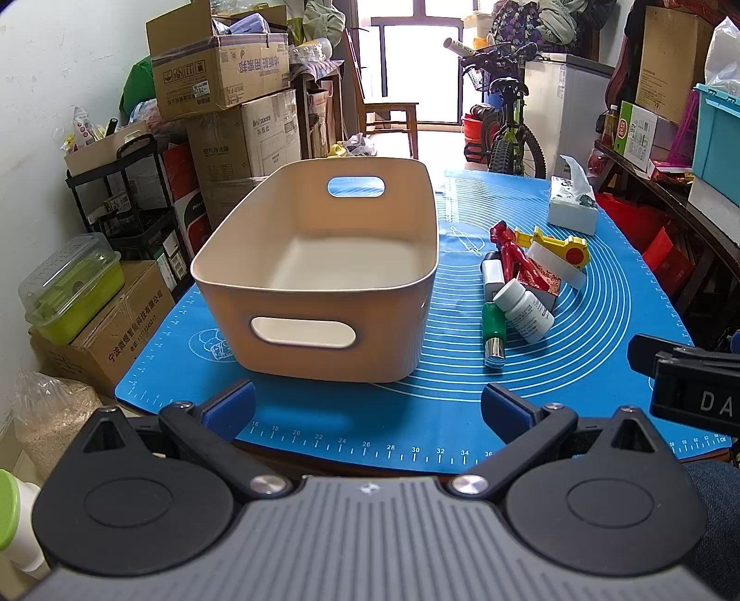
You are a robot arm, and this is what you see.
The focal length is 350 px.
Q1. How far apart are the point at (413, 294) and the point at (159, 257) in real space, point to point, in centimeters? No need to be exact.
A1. It's about 108 centimeters.

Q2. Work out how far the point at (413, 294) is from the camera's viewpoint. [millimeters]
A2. 221 millimeters from the camera.

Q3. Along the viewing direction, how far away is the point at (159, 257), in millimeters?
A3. 998 millimeters from the camera.

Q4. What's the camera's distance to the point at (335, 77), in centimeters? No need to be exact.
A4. About 168 centimeters from the camera.

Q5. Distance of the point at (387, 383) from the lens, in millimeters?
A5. Close to 296 millimeters.

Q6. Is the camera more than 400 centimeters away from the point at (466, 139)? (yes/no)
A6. no

